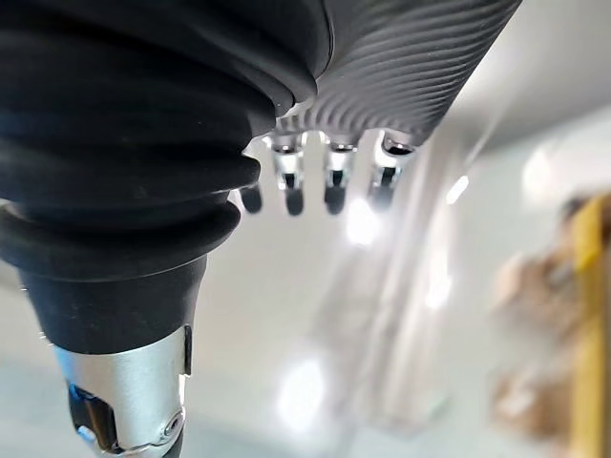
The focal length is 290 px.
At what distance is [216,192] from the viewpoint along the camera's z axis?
0.067 metres

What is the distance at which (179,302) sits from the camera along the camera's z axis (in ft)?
0.264

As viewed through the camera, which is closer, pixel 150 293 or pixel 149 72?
pixel 149 72

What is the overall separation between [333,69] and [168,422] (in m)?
0.113

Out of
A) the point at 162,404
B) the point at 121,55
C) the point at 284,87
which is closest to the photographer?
the point at 121,55

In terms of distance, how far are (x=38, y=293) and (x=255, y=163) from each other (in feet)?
0.195

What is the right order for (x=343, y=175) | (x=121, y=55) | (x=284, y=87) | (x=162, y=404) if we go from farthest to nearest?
1. (x=343, y=175)
2. (x=162, y=404)
3. (x=284, y=87)
4. (x=121, y=55)

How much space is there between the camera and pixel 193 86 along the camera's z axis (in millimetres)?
48

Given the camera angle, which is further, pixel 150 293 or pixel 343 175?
pixel 343 175

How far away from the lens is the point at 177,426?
0.101m

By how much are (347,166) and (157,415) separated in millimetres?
148

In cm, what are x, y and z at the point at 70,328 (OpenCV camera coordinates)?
(-5.5, 2.1, 6.9)

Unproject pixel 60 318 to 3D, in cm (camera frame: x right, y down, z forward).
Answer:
(-5.6, 1.8, 6.8)

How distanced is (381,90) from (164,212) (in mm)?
64

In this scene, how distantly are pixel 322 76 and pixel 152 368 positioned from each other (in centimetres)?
8.9

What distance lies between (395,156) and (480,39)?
0.286ft

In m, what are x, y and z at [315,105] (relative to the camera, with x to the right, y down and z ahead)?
(0.005, -0.040, 0.085)

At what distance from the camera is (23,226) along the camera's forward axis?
56 millimetres

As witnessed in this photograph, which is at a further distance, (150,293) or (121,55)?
(150,293)

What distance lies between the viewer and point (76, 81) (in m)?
0.040

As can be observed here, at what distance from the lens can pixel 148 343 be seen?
0.255 ft

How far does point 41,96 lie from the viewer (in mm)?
40

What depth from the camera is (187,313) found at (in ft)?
0.285
